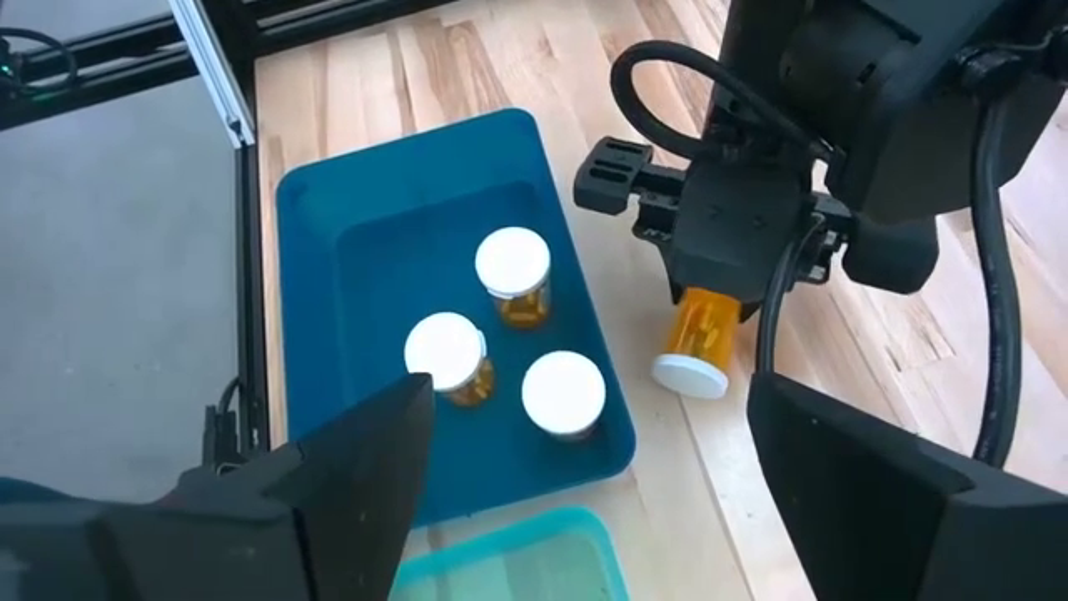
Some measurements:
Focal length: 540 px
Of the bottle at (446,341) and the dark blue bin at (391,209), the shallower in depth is the bottle.
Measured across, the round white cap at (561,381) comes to forty-five millimetres.
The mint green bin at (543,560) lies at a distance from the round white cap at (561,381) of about one hundred fifteen millimetres.
